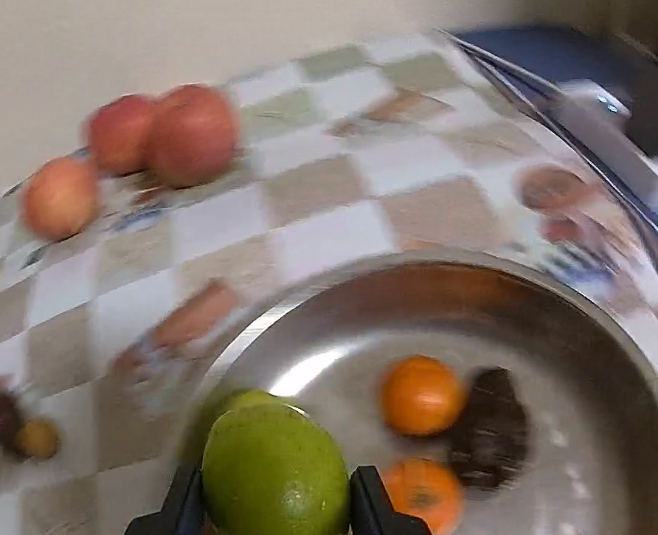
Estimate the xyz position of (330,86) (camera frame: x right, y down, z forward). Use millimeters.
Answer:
(6, -167, 395)

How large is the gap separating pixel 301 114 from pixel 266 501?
0.345 m

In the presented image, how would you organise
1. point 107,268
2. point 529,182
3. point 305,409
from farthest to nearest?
point 107,268, point 529,182, point 305,409

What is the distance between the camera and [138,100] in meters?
0.358

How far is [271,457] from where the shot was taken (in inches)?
3.83

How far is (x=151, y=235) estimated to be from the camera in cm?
31.1

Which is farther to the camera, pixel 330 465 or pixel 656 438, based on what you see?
pixel 656 438

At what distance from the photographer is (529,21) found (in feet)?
1.481

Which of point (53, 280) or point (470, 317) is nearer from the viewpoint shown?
point (470, 317)

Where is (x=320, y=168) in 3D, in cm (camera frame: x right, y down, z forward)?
(-0.5, -7.0, 31.5)

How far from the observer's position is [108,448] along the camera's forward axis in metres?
0.217

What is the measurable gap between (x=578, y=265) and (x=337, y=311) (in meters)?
0.143

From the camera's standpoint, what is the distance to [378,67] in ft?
1.306

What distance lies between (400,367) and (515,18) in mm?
473

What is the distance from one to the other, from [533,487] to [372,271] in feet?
0.415

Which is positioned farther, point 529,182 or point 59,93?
point 59,93

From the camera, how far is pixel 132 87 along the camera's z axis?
0.419m

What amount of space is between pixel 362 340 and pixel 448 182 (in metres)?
0.122

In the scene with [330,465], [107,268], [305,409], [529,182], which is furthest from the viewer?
[107,268]

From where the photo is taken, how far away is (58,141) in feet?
1.409

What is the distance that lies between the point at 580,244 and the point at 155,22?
407 mm

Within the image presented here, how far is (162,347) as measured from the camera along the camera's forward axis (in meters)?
0.249

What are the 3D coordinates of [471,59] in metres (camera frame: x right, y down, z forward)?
(0.138, -0.204, 0.389)
